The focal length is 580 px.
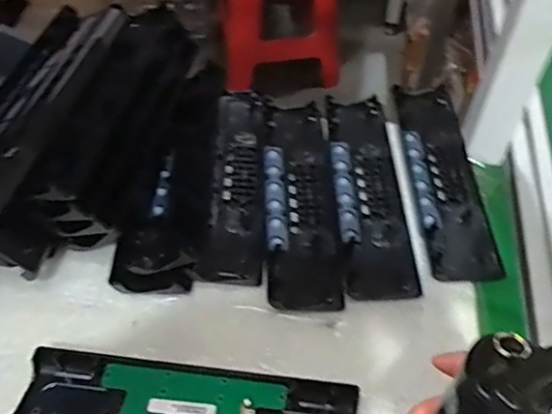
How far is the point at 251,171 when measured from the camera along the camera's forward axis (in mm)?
587

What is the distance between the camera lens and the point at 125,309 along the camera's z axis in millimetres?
492

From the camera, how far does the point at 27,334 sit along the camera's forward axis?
1.572 feet

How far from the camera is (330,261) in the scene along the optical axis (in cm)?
51.2

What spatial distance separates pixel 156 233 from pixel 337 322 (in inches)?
6.80

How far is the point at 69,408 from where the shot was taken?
438mm

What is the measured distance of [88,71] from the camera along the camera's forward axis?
0.521 meters

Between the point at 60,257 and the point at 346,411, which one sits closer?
the point at 346,411

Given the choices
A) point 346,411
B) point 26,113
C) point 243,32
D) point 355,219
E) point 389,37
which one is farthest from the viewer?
point 389,37

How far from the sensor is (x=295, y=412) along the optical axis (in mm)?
432

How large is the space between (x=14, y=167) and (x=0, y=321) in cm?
13.2

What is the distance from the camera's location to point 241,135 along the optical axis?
62.4 centimetres

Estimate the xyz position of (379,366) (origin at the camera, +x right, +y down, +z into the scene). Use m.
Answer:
(0.084, 0.130, 0.471)

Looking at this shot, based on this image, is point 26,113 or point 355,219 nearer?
point 26,113

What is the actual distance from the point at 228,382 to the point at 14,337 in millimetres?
182

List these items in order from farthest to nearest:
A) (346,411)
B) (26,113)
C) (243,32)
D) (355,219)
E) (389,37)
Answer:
(389,37)
(243,32)
(355,219)
(26,113)
(346,411)

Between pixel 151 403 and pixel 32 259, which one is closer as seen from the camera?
pixel 151 403

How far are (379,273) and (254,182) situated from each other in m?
0.154

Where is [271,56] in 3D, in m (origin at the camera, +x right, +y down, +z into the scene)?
(-0.014, -0.453, 1.776)

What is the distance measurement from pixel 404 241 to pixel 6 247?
0.338 m

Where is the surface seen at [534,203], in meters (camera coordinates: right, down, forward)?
(0.258, -0.003, 0.579)

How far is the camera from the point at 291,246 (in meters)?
0.525

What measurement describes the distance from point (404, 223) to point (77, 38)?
35.5cm
